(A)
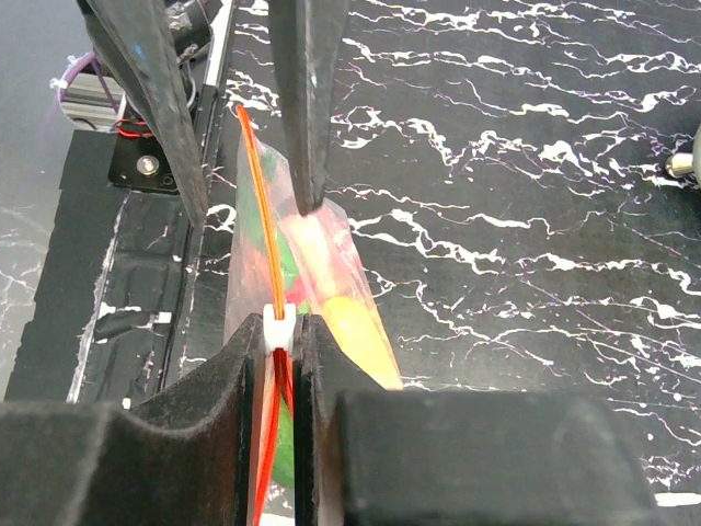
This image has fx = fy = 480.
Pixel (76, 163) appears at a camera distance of 420 mm.
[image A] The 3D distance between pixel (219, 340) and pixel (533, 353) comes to 278 mm.
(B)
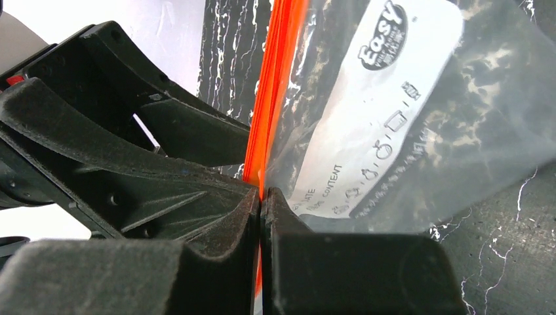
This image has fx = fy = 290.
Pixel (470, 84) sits 282 mm from the camera.
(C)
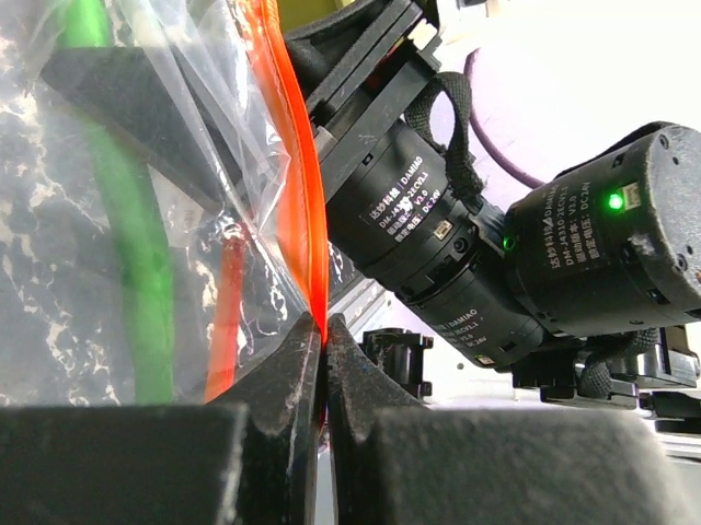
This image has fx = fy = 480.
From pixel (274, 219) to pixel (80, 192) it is 212 mm.
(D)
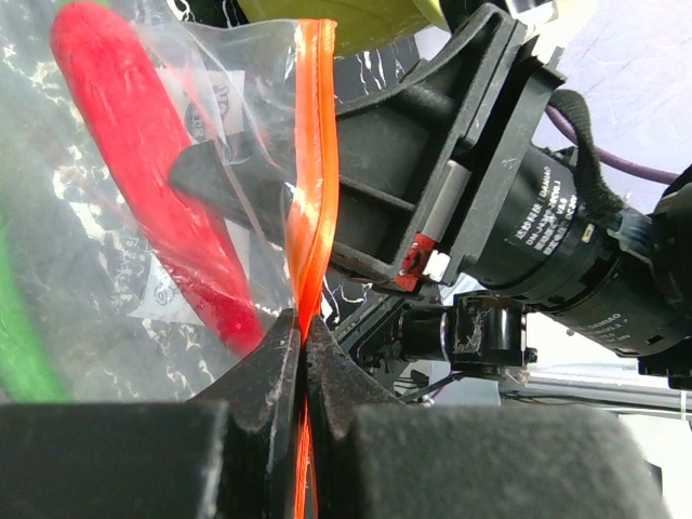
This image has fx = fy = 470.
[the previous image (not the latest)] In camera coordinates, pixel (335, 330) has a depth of 127 mm.
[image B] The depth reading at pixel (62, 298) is 29 mm.
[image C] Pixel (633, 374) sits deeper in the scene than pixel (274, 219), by 63 mm.
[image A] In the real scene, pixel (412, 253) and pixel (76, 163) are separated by 324 mm, point to point.
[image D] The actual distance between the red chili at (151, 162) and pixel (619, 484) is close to 156 mm.
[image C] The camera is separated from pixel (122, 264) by 323 mm.
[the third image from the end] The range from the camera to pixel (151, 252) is 33 mm.
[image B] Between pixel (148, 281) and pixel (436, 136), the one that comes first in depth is pixel (148, 281).
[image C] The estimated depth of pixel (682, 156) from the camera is 139 mm.
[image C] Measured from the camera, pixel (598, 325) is 166 mm away.
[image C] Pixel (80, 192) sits 299 mm from the camera.
